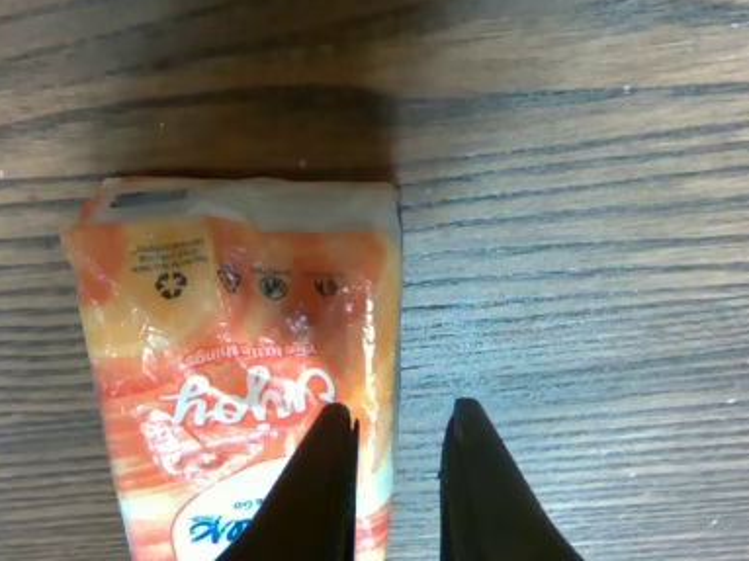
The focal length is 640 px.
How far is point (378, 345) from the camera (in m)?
0.101
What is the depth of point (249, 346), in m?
0.102
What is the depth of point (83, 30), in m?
0.107
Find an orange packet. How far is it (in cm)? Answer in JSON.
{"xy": [237, 270], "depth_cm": 9.9}
